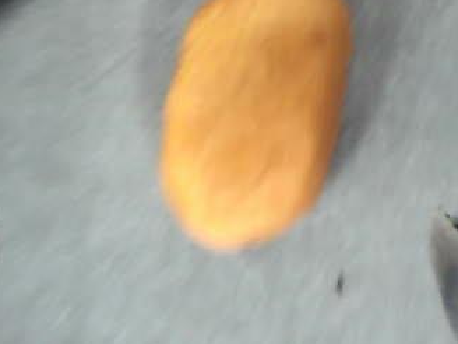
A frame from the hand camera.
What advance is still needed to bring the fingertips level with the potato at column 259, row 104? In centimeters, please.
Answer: About 7.4 centimeters along the axis.
